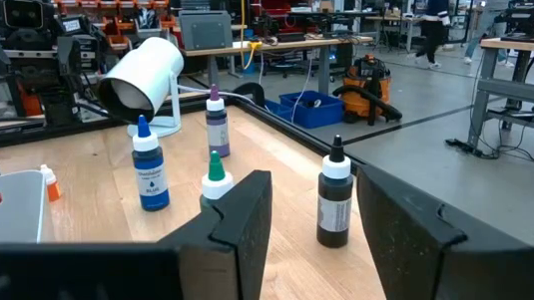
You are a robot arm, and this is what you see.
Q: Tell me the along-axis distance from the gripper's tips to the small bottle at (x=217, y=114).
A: I'd say 38.0 cm.
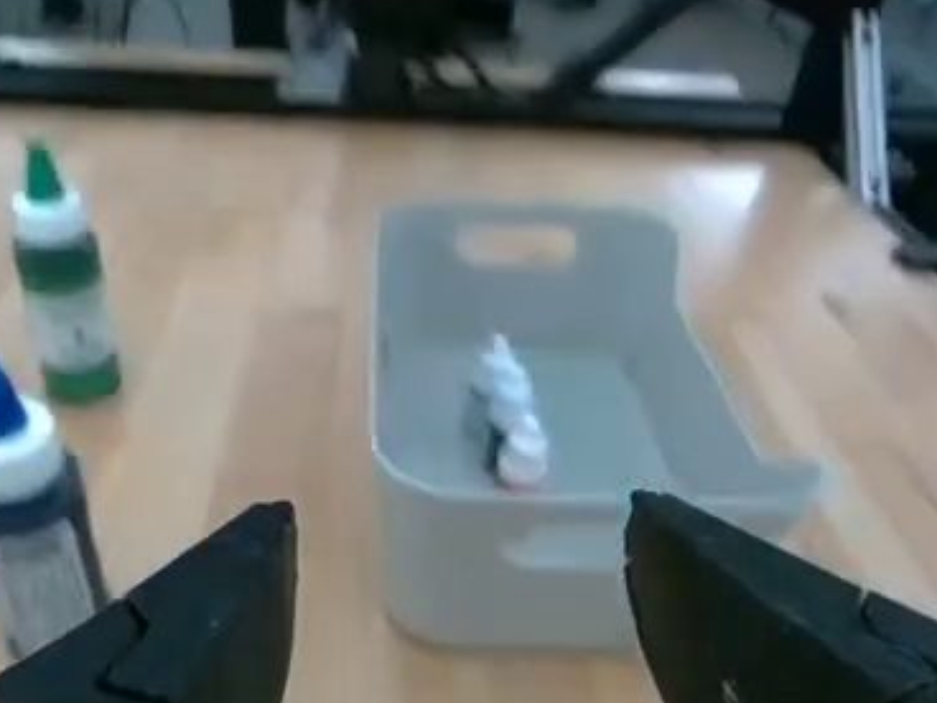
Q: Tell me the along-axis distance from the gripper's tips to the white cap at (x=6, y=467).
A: I'd say 10.1 cm.
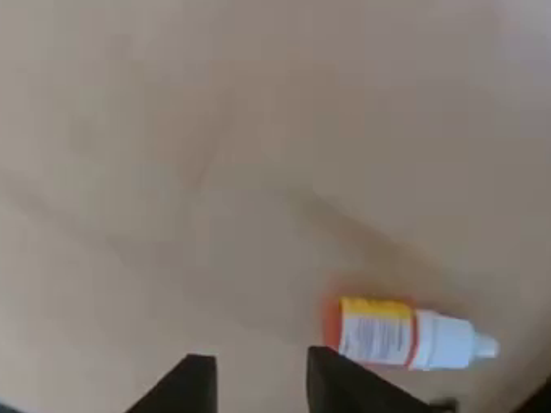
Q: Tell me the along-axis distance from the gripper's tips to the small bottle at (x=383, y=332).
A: I'd say 3.6 cm.
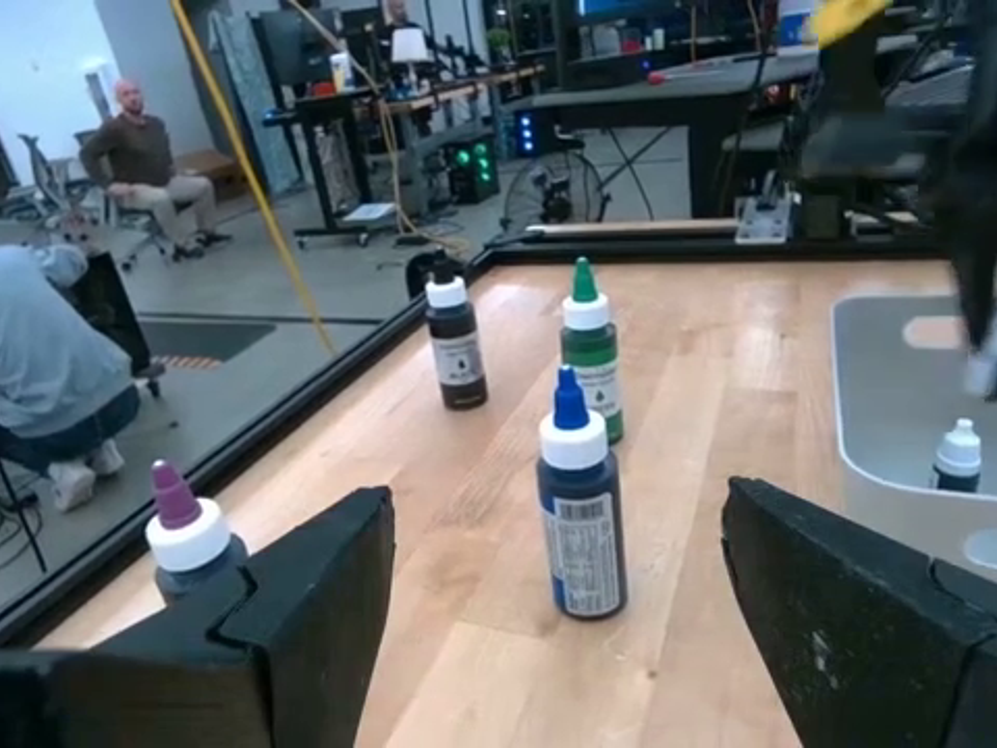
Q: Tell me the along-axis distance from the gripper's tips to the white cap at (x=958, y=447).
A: I'd say 18.6 cm.
